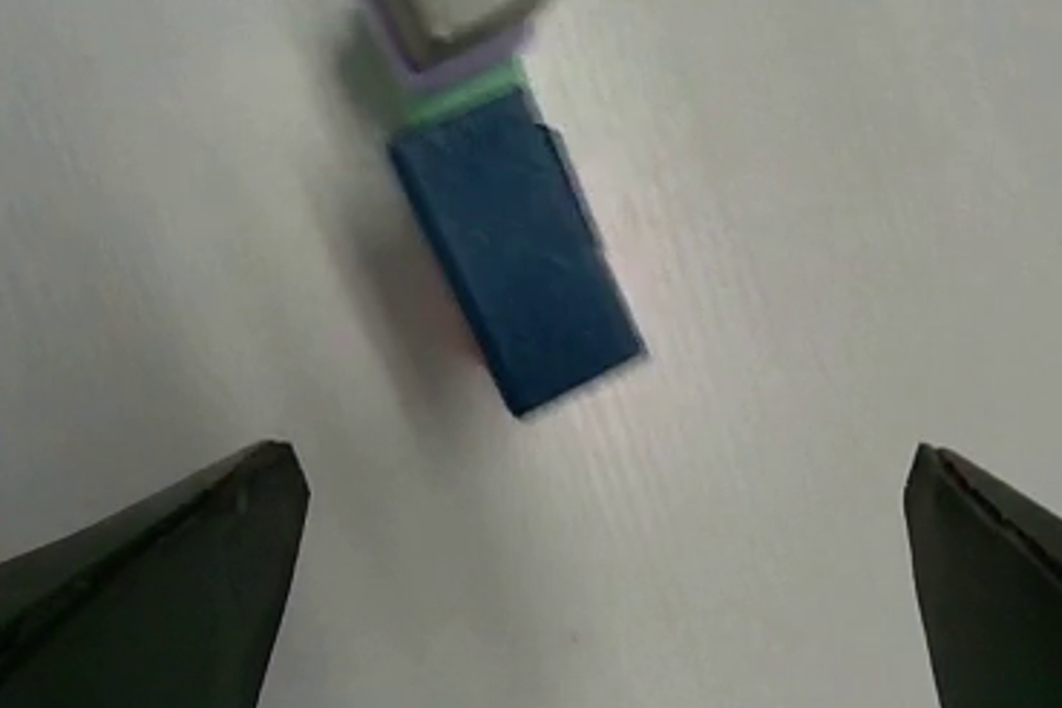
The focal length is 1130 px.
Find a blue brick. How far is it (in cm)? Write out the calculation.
Pixel: (487, 179)
Endpoints: (458, 116), (585, 384)
Size in pixels = √((585 - 458)² + (384 - 116)²) = 297 px
Physical size ≈ 5.9 cm
Depth = focal length · physical size / size in pixels = 1130 · 5.9 / 297 = 22.4 cm
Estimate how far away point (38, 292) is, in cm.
27.9
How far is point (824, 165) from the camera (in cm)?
33.2
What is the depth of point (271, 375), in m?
0.295
